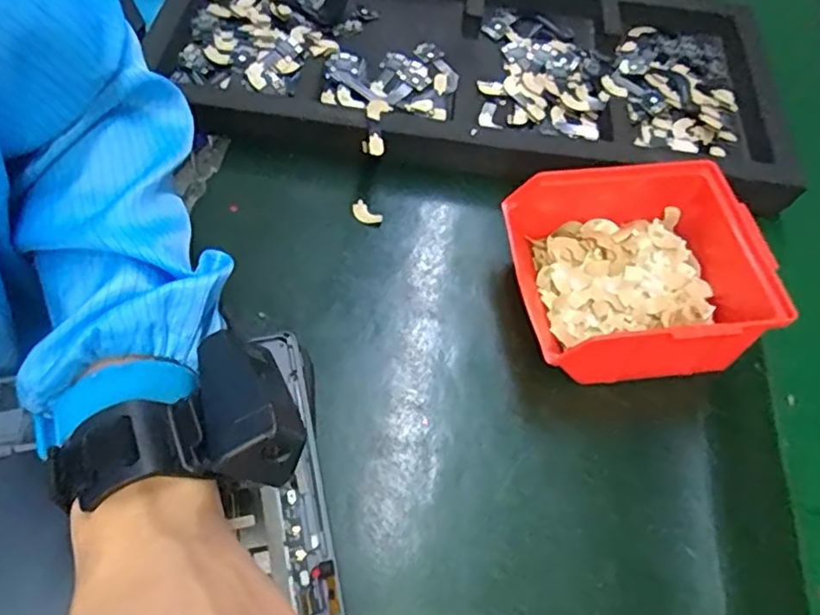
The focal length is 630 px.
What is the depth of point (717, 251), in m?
0.348
